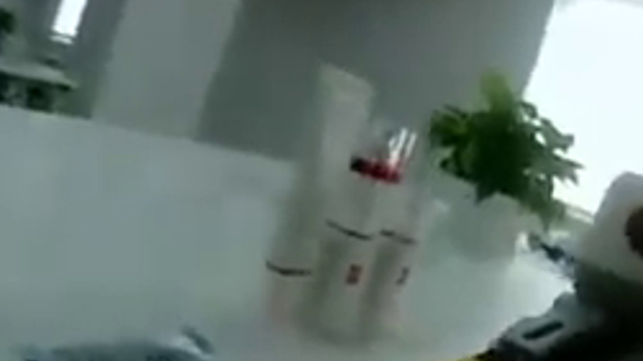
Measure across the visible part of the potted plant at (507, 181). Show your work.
Real size ≈ 32.9 cm
Edges: (451, 108), (540, 223)
Apparent size = sqrt((540 - 451)^2 + (223 - 108)^2) = 145 px
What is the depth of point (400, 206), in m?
0.42
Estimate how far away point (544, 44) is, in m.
2.47
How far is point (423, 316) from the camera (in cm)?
53.0
